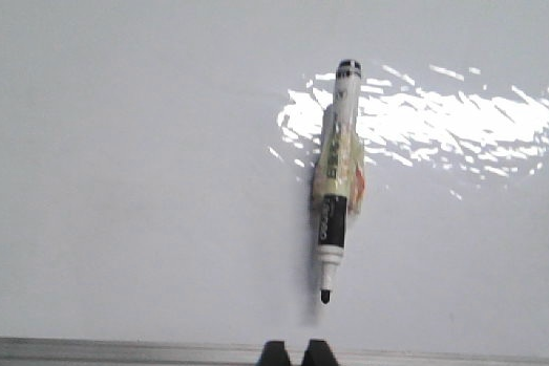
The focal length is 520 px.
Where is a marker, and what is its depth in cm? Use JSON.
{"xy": [339, 183], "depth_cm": 28.1}
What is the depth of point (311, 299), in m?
0.289
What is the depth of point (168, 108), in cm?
30.9
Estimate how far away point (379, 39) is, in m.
0.339
